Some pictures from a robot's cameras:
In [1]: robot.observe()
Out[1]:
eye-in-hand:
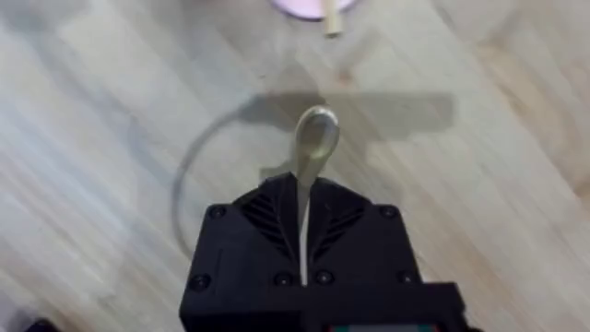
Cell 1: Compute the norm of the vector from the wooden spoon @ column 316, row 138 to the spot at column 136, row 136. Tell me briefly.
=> Straight line: 15.3 centimeters.
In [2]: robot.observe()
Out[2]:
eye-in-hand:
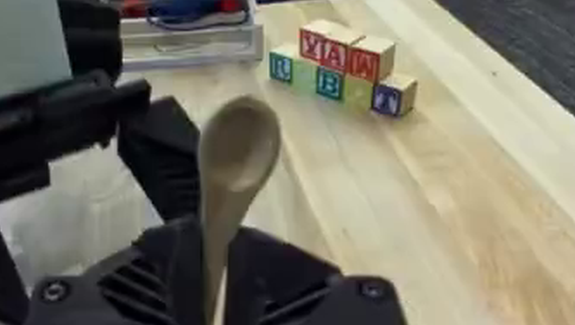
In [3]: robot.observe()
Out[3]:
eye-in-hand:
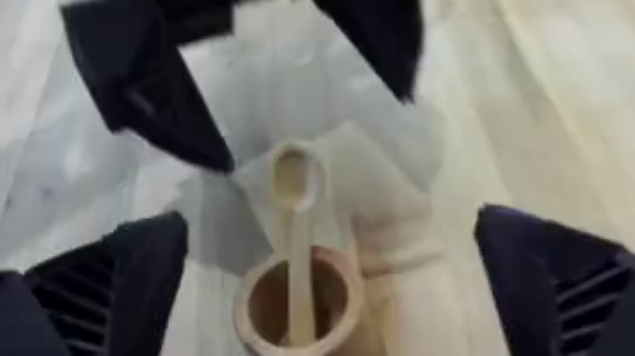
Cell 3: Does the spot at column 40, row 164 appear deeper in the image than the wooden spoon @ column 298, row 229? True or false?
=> true
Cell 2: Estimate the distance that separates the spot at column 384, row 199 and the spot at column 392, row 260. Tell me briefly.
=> About 7.1 centimeters apart.
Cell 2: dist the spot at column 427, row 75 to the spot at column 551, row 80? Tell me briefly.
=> Roughly 218.1 centimeters.
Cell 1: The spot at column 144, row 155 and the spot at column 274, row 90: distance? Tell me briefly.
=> I'd say 11.6 centimeters.
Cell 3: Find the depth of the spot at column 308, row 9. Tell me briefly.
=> The spot at column 308, row 9 sits about 52.3 centimeters away.
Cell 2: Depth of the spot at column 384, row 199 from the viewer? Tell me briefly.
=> About 50.6 centimeters from the camera.
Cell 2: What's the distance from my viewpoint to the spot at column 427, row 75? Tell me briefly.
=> Around 68.7 centimeters.
